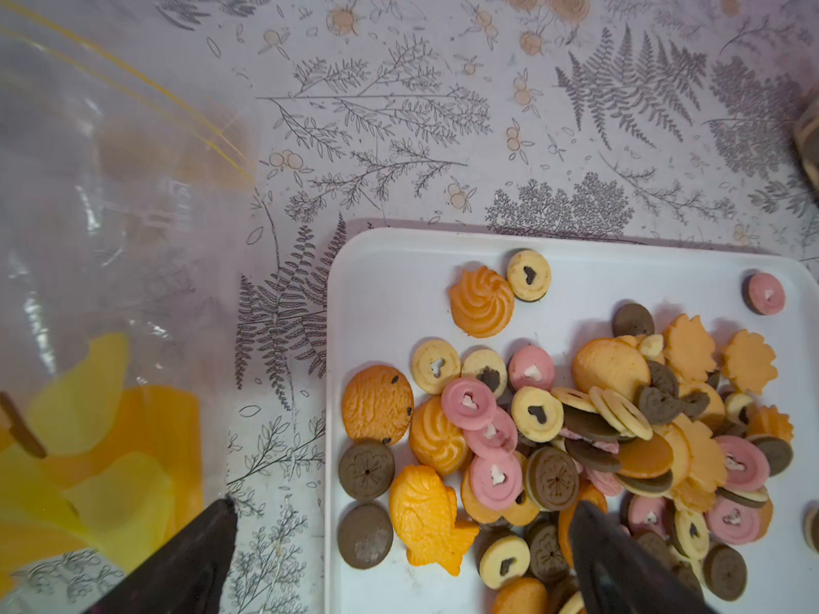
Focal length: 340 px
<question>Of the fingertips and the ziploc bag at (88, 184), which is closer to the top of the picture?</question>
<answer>The ziploc bag at (88, 184)</answer>
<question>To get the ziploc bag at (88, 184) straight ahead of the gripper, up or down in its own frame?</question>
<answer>Up</answer>
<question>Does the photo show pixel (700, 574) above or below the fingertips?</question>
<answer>Below</answer>
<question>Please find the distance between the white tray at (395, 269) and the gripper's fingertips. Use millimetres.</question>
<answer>135 millimetres</answer>
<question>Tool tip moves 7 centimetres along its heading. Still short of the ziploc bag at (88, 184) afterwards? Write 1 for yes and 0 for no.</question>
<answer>1</answer>
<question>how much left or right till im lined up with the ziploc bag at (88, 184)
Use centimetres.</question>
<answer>Left by 16.7 centimetres</answer>
